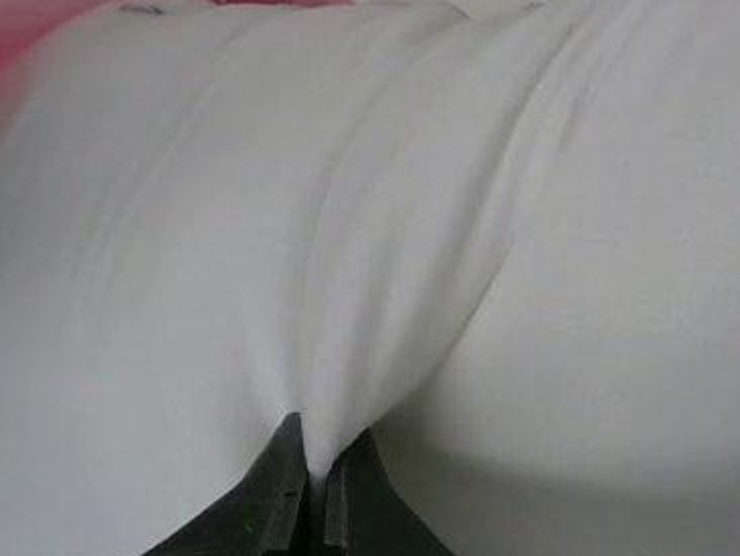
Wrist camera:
How far off is the spot at pixel (235, 322) from whoever took this picture?
A) 6.2 in B) 9.2 in
=> A
Tell me the distance from the camera to the spot at pixel (227, 379).
A) 10.9 in B) 6.1 in C) 3.4 in
=> B
Find the distance between the spot at pixel (164, 96) and the camera.
A) 4.4 in B) 7.9 in
=> B
Check whether the distance from the camera to the spot at pixel (328, 516) is below 2 in.
A) Yes B) No
=> B
how much farther is the spot at pixel (75, 187) compared to the spot at pixel (199, 225)
A) 9.4 in B) 4.5 in C) 1.1 in D) 2.2 in
=> C
Can you estimate how far the spot at pixel (227, 379) is from the spot at pixel (328, 516)?
A) 2.6 in B) 0.4 in C) 1.4 in D) 0.8 in
=> A
Tell me how far into the scene the spot at pixel (496, 152) sits, measured from the camera.
A) 5.7 in B) 3.3 in
=> A
